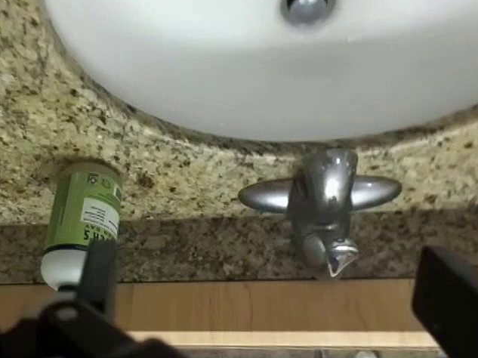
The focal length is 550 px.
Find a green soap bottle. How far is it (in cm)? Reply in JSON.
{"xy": [85, 218], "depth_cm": 52.4}
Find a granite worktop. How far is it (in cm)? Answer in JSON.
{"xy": [17, 150], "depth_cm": 56.2}
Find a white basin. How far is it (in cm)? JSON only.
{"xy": [327, 89], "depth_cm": 49.1}
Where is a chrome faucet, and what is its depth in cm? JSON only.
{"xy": [322, 202], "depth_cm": 46.0}
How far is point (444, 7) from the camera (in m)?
0.418
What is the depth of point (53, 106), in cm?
50.2
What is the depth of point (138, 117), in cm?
51.5
